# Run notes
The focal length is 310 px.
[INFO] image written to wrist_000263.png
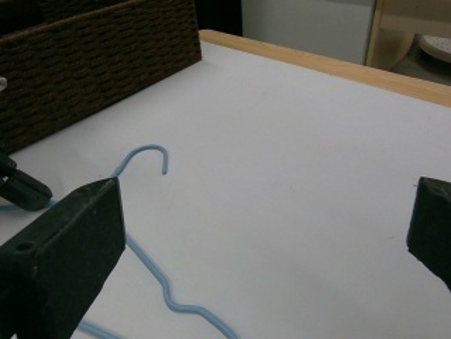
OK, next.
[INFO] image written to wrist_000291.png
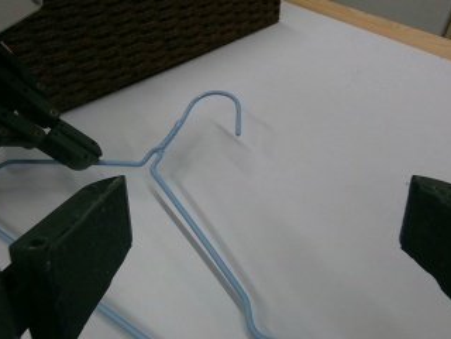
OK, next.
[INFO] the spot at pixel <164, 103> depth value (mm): 342
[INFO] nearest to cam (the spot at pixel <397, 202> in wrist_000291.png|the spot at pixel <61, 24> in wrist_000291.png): spot at pixel <397, 202> in wrist_000291.png
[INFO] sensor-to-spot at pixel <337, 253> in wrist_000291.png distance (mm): 205
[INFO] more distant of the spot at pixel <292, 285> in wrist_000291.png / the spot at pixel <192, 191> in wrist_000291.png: spot at pixel <192, 191> in wrist_000291.png
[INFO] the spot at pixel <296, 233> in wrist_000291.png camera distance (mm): 219
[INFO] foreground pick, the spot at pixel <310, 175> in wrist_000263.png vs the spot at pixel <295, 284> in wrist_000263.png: spot at pixel <295, 284> in wrist_000263.png
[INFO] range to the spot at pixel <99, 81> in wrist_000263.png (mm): 423
